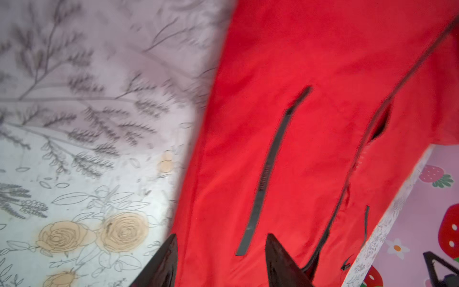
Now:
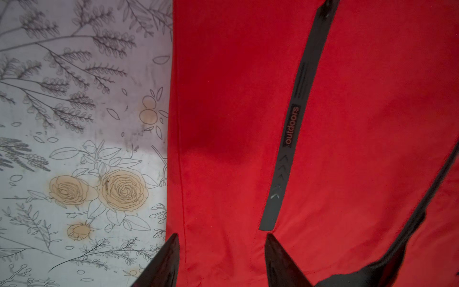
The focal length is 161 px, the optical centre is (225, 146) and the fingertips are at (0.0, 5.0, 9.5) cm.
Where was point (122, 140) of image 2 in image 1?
[137, 185]
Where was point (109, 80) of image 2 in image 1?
[139, 135]
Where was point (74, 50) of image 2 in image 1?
[114, 109]
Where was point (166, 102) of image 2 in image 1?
[183, 156]
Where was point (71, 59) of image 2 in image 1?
[109, 116]
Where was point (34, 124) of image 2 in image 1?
[46, 170]
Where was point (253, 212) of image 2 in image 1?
[233, 242]
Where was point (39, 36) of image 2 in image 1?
[83, 95]
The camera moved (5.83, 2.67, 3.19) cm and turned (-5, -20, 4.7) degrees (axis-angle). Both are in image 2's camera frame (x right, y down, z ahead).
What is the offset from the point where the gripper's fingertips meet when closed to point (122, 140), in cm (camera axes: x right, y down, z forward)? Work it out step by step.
In image 1: (137, 185)
Lens distortion: small
Without the rotation = (137, 185) rotated by (5, 20, -4.7) degrees = (204, 171)
Disparity in x = 204 − 122 = 82 px
Pixels from centre = 204 − 225 = -21 px
Depth = (focal length × move right − pixels from centre × move ahead) ÷ disparity = (161 × 5.83 − (-21) × 3.19) ÷ 82 = (938.63 − (-66.99)) ÷ 82 = 1005.62 ÷ 82 = 12.3 cm
Right of the camera = (x − centre x) × depth ÷ focal length = (122 − 225) × 12.3 ÷ 161 = -7.9 cm
Down from the camera = (y − centre y) × depth ÷ focal length = (140 − 146) × 12.3 ÷ 161 = -0.5 cm
Offset = (right, down, depth) − fingertips = (-7.9, -0.5, 12.3) − (0.0, 5.0, 9.5) = (-7.9, -5.5, 2.8) cm
Between the fingers? no
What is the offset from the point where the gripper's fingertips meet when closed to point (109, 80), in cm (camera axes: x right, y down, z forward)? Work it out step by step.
In image 1: (139, 135)
Lens distortion: small
Without the rotation = (139, 135) rotated by (5, 20, -4.7) degrees = (201, 127)
Disparity in x = 201 − 109 = 92 px
Pixels from centre = 201 − 225 = -24 px
Depth = (focal length × move right − pixels from centre × move ahead) ÷ disparity = (161 × 5.83 − (-24) × 3.19) ÷ 92 = (938.63 − (-76.56)) ÷ 92 = 1015.19 ÷ 92 = 11.0 cm
Right of the camera ≈ -7.9 cm
Down from the camera ≈ -4.3 cm
Offset = (right, down, depth) − fingertips = (-7.9, -4.3, 11.0) − (0.0, 5.0, 9.5) = (-7.9, -9.3, 1.5) cm
Between the fingers? no
